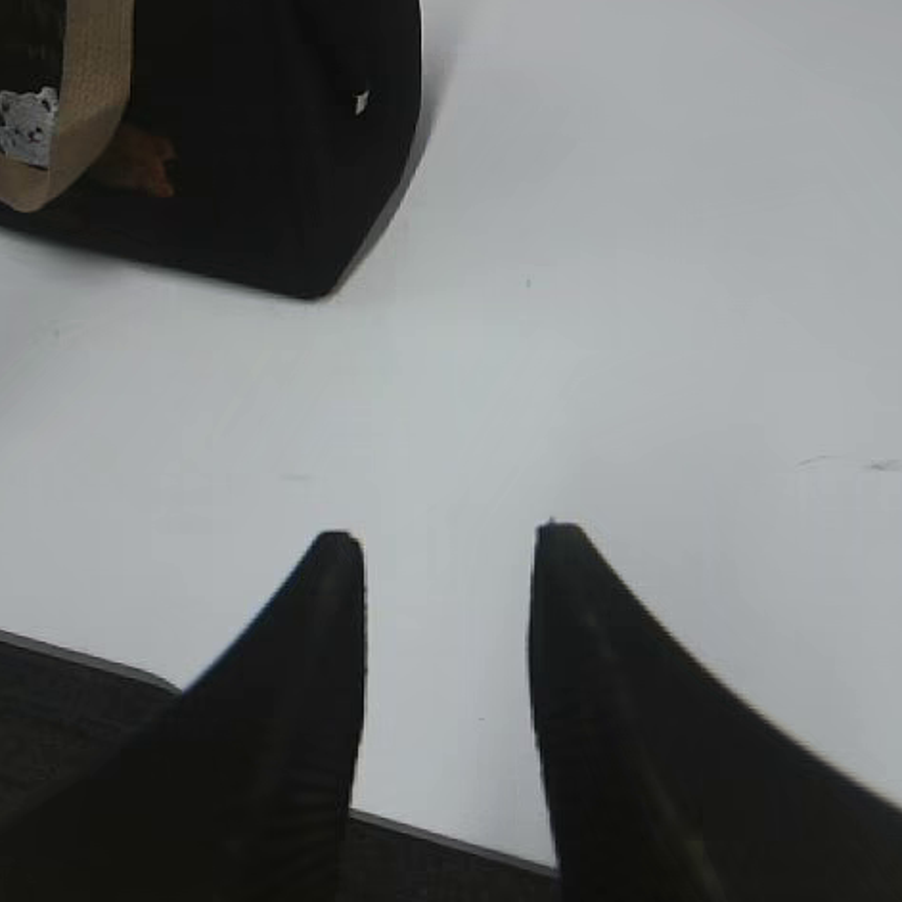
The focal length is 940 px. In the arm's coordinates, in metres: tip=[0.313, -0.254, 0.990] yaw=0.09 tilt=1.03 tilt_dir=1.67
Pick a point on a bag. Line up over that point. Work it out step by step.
Bag: at (203, 127)
Going straight down, the gripper lands at: (451, 889)
Error right in the image ≈ -0.097 m
Error up in the image ≈ 0.264 m
Image right, in the arm's axes = (cos(yaw), sin(yaw)) = (cos(0.09), sin(0.09)) = (0.996, 0.090)
Image up, in the arm's axes = (-sin(yaw), cos(yaw)) = (-0.090, 0.996)
Move = error right · image right + error up · image up = -0.097 · (0.996, 0.090) + 0.264 · (-0.090, 0.996) = (-0.120, 0.254) m
Goal = tip + move = (0.313, -0.254) + (-0.120, 0.254) = (0.193, 0.000) m
Distance to move = √((-0.120)² + 0.254²) = 0.281 m
Lined up already (within 0.02 m)? 0.281 ≥ 0.02, so no
